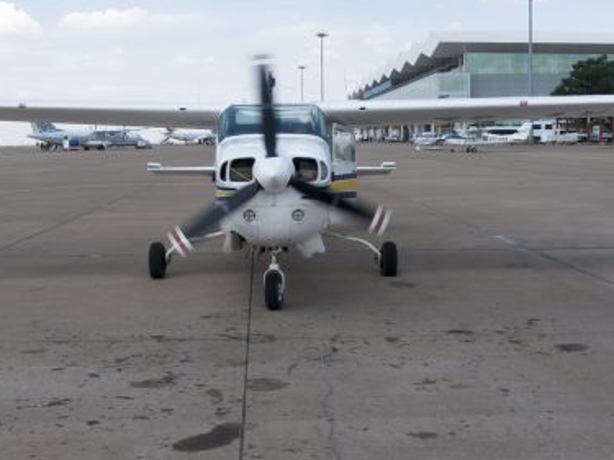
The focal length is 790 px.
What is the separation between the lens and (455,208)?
19267mm

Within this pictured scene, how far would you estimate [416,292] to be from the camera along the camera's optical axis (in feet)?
30.6

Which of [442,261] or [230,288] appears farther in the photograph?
[442,261]

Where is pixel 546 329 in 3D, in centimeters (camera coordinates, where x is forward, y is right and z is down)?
(745, 220, 91)

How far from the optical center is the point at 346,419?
16.7 feet

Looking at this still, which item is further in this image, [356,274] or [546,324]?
[356,274]

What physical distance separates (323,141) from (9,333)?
3918 mm

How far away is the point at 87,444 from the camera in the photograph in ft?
15.4

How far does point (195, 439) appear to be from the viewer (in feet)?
15.6

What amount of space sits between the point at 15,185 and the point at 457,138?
47153mm

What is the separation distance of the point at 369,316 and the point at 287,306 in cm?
95

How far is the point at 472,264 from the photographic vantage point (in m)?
11.2

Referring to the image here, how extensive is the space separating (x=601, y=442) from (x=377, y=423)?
1.30m

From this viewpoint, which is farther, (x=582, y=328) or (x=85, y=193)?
(x=85, y=193)

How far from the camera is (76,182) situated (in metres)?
31.1

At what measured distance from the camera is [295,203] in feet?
26.0

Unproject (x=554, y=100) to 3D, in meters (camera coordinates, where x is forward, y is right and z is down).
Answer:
(12.43, 3.88, -2.04)

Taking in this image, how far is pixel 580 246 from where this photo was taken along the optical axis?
12854 millimetres

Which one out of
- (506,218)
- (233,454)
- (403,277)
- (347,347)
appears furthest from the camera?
(506,218)

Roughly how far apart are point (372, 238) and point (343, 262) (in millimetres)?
2901

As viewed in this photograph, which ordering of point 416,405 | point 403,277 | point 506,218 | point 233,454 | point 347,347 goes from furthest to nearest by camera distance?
1. point 506,218
2. point 403,277
3. point 347,347
4. point 416,405
5. point 233,454

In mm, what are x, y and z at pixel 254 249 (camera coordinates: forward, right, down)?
(10404, -691, 254)

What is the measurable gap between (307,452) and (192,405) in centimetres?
113
